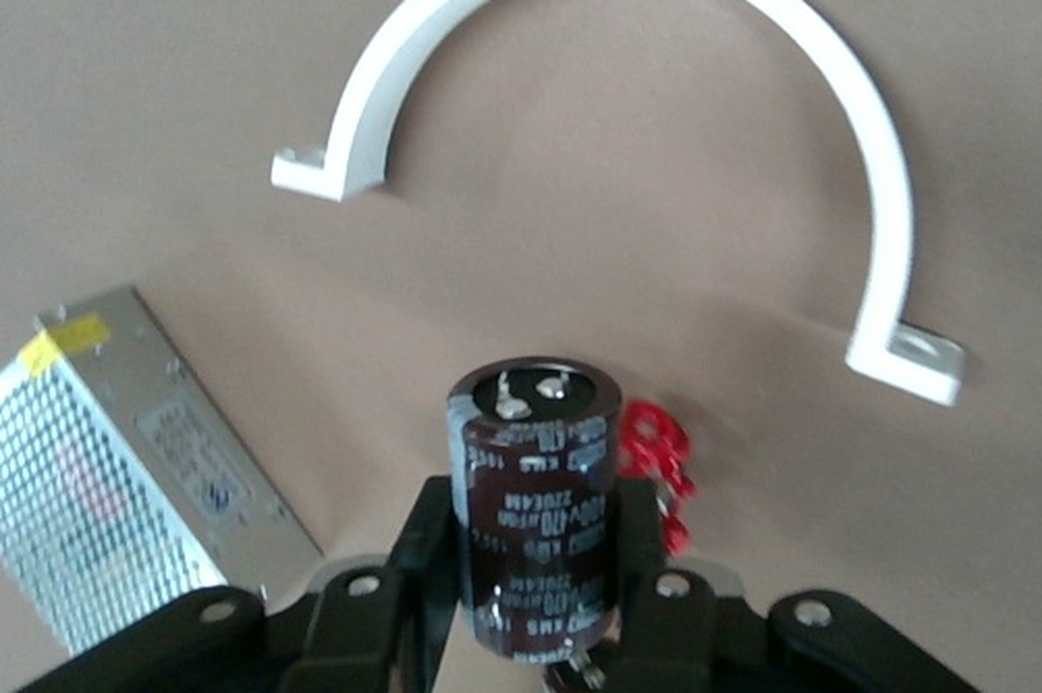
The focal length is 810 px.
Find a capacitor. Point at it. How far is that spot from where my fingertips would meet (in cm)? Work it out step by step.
Where the fingertips would meet: at (537, 551), depth ≈ 16.4 cm
Capacitor: at (530, 503), depth ≈ 13.0 cm
Ahead = object depth − fingertip depth = 13.0 − 16.4 = -3.4 cm
Right of the fingertips ≈ 0.1 cm
Down from the fingertips ≈ -2.1 cm
Straight-line distance = √(ahead² + right² + down²) = √((-3.4)² + 0.1² + (-2.1)²) = 4.0 cm
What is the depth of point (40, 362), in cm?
27.2
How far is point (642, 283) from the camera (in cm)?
23.7
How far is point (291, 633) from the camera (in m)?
0.114
